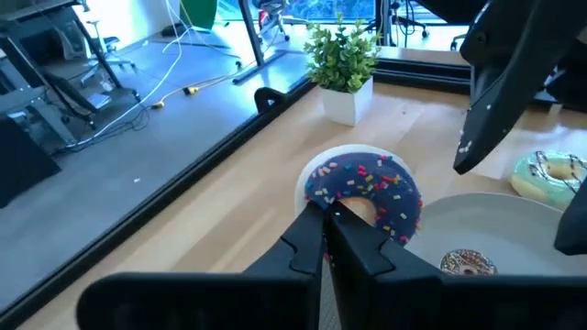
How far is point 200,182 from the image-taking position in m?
0.485

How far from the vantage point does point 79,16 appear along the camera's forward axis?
10.856ft

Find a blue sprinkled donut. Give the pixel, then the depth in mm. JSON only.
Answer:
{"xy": [364, 189], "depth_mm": 109}

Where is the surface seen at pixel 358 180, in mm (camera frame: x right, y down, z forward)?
(23, 4, 109)

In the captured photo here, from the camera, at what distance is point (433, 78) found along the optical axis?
1.879 feet

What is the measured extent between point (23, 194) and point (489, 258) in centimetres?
302.2

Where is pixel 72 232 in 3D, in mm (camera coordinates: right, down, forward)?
(-1406, 402, 1851)

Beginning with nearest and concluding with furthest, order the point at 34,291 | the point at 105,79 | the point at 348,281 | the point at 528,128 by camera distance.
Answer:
the point at 348,281, the point at 34,291, the point at 528,128, the point at 105,79

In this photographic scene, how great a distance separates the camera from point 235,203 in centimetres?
43.4

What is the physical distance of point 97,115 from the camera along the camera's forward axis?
319.7 cm

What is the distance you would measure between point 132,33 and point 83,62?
1.217 metres

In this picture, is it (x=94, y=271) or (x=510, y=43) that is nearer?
(x=510, y=43)

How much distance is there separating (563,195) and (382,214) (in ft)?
1.042

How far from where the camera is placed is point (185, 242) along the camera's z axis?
39.4cm

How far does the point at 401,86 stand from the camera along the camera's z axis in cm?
60.4

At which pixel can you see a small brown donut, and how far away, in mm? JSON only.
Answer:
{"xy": [468, 262], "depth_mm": 281}

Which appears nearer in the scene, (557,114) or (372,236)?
(372,236)

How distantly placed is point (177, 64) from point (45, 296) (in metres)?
4.327

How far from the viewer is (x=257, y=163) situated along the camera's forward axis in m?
0.497
